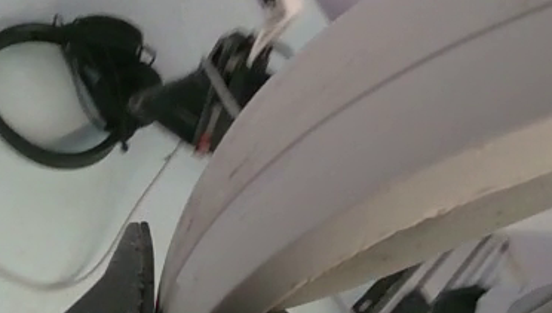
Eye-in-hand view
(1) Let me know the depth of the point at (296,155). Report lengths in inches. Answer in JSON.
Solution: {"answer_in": 3.1}
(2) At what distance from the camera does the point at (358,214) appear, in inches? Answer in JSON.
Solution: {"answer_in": 2.7}
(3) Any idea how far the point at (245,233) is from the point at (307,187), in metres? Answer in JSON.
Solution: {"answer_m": 0.011}
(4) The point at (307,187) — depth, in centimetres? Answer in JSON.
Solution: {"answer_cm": 7.4}
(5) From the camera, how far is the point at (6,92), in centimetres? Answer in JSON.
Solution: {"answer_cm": 57.1}
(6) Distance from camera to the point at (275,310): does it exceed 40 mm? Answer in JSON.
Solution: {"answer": true}
